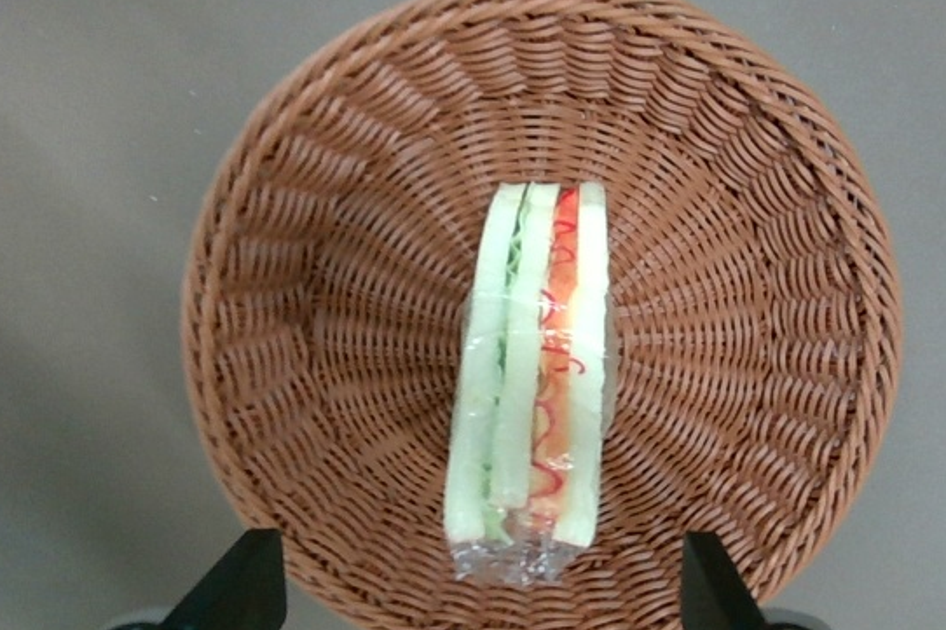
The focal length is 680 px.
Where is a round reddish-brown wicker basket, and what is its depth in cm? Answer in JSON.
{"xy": [308, 246], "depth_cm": 30.7}
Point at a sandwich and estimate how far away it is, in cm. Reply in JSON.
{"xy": [531, 386], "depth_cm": 23.1}
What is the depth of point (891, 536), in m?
0.349
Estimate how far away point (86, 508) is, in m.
0.349
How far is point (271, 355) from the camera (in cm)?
30.5
